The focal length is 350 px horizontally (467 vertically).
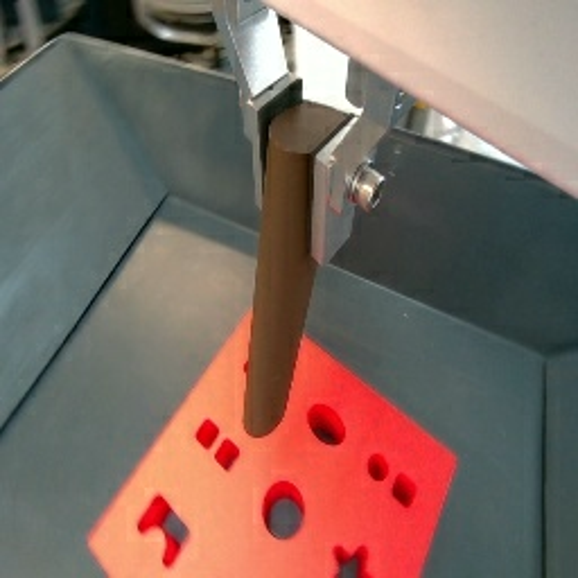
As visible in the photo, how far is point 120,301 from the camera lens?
1.513ft

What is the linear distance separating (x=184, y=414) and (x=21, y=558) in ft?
0.594

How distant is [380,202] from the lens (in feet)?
1.356

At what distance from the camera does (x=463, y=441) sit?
0.370 metres

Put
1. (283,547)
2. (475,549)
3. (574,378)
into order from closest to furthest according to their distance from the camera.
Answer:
(283,547), (475,549), (574,378)

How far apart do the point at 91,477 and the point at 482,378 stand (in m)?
0.434

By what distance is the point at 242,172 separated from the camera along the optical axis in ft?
1.533

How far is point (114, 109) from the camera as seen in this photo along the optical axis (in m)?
0.503

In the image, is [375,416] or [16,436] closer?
[375,416]

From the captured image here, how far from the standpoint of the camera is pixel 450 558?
0.322 meters

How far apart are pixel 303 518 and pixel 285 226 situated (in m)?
0.233

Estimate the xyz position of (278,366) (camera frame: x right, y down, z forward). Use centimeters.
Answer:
(-0.2, 2.9, 17.6)

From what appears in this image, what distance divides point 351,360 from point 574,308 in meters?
0.237

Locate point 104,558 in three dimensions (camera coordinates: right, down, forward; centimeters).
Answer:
(-14.5, 16.6, 28.5)

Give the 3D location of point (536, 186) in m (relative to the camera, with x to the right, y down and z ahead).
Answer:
(0.244, -0.074, 0.335)

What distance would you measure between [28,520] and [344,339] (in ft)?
1.176

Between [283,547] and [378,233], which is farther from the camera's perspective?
[378,233]

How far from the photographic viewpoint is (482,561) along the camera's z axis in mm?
321

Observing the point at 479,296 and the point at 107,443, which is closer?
the point at 107,443

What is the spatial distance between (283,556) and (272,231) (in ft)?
0.766

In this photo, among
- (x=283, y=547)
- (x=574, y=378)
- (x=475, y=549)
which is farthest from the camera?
(x=574, y=378)

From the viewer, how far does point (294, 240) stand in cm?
13.3

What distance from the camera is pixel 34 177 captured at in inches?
16.74
